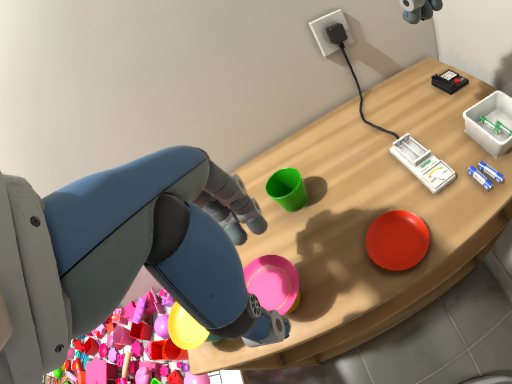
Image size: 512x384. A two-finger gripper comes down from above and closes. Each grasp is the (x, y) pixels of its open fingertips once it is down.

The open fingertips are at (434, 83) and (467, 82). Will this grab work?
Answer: No

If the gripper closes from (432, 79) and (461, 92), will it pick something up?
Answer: Yes

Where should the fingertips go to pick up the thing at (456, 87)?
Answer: [[429, 82], [455, 95]]

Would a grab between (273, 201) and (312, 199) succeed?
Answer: No

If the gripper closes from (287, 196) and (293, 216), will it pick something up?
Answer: Yes

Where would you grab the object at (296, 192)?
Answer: [[278, 213], [313, 190]]

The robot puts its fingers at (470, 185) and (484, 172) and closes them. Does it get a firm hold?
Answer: No

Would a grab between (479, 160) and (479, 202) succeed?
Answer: No

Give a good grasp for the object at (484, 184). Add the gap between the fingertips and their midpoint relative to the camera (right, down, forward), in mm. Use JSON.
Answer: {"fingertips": [[464, 167], [494, 193]], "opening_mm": 68, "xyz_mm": [342, -18, 258]}

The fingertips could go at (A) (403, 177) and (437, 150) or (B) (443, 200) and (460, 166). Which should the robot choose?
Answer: A

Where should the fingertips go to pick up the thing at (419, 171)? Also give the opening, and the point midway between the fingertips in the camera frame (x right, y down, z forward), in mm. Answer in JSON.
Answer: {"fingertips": [[405, 174], [435, 152]], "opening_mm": 73, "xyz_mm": [271, -47, 332]}

